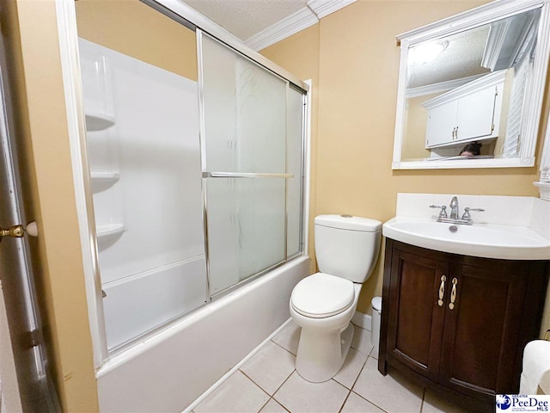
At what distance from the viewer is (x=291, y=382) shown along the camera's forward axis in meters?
1.23

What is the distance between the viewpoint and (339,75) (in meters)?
1.59

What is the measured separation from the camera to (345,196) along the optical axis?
1.65m

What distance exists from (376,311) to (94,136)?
2.04 metres

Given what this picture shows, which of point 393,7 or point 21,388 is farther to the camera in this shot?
point 393,7

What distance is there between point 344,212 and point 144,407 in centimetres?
150

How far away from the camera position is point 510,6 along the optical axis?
3.52 ft

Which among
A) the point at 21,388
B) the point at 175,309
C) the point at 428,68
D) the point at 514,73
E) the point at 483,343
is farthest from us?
the point at 175,309

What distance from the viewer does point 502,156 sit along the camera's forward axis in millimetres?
1134

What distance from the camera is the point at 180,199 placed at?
1754 mm

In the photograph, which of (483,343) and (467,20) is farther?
(467,20)

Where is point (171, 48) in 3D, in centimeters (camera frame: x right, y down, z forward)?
(-74, -112, 158)

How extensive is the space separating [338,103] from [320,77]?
10.5 inches

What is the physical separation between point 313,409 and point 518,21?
2.12 m

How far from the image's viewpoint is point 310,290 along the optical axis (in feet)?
4.37

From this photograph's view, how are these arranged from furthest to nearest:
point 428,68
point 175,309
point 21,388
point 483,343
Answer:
point 175,309
point 428,68
point 483,343
point 21,388

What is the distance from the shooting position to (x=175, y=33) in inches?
62.4

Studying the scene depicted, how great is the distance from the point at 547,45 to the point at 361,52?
0.86m

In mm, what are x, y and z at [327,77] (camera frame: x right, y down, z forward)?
(389, -953, 1644)

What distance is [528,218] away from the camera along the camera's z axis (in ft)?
3.59

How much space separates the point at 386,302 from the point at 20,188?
166cm

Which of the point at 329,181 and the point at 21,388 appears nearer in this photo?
the point at 21,388

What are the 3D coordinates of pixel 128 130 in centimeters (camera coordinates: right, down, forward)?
(-97, -50, 147)
